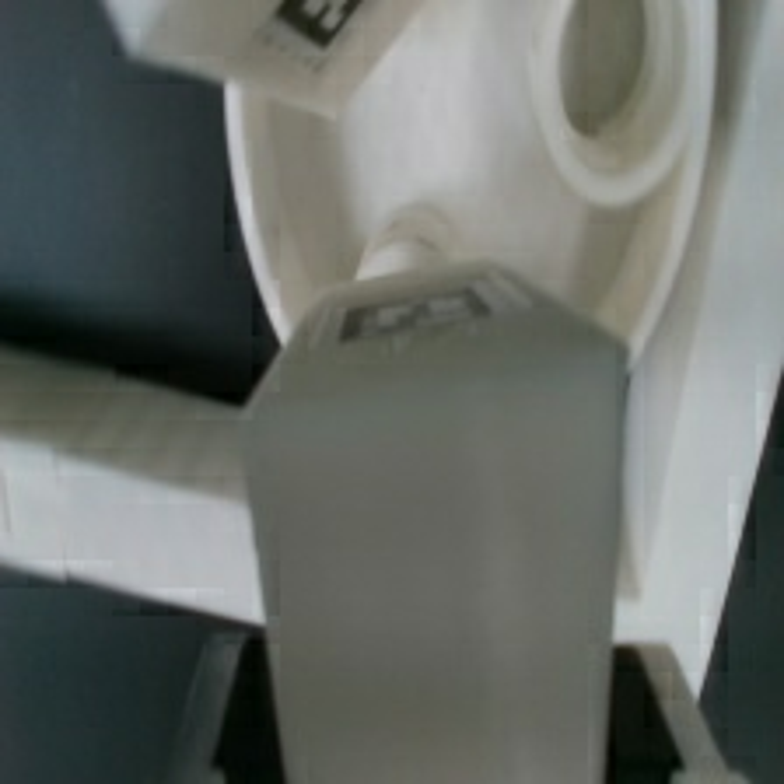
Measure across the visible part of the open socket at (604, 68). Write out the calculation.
Actual size: about 1.8 cm
Endpoints: (561, 68), (638, 68)
Size in pixels = 638 - 561 = 77 px
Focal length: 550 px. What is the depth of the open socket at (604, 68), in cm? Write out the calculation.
Depth = focal length * actual size / size in pixels = 550 * 1.8 / 77 = 12.9 cm
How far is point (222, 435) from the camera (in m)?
0.159
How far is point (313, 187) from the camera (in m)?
0.142
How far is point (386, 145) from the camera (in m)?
0.142
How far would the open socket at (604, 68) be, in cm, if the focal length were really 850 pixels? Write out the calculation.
Depth = focal length * actual size / size in pixels = 850 * 1.8 / 77 = 19.9 cm
